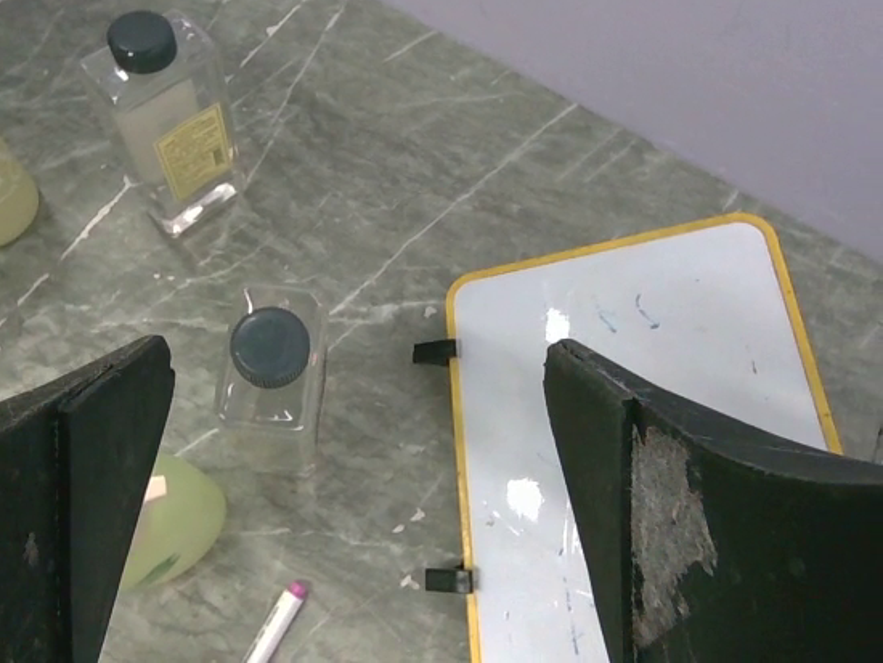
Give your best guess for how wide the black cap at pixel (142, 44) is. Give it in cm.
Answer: Approximately 3.5 centimetres.
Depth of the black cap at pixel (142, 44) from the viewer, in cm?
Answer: That's 34.1 centimetres.
